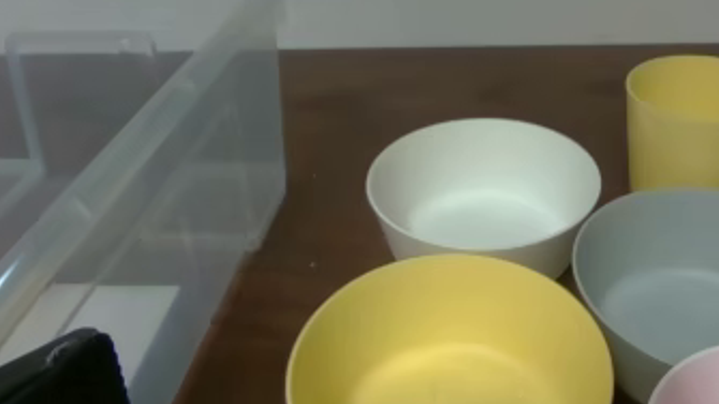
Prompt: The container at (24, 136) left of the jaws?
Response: Yes.

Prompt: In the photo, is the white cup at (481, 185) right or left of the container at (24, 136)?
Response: right

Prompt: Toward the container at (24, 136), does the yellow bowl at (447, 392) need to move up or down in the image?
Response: up

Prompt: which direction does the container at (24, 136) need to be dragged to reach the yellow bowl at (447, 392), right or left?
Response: right

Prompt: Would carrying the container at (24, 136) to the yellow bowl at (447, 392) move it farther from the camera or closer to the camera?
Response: closer

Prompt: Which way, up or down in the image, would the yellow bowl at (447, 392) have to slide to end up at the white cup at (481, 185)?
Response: up

